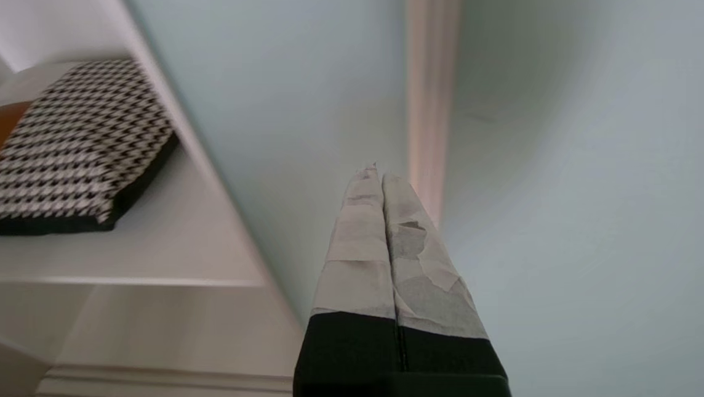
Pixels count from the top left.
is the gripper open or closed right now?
It looks closed, with the two fingers nearly touching.
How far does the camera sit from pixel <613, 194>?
Close to 25.4 centimetres.
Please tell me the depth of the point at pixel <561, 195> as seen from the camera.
I'd say 25.7 centimetres.
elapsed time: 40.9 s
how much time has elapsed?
40.9 s
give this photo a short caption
A gripper points at a pale blue panel beside a white shelf holding a houndstooth-patterned item.
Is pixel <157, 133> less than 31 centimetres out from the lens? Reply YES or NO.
NO
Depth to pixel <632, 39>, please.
I'd say 18.4 centimetres.
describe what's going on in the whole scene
A gripper with black bases and worn, light grey taped fingers reaches up from the bottom of the view. Behind it are smooth pale blue surfaces with a light vertical strip between them. On the left is a white shelf with a black and white houndstooth item on it, next to something orange-brown at the edge.
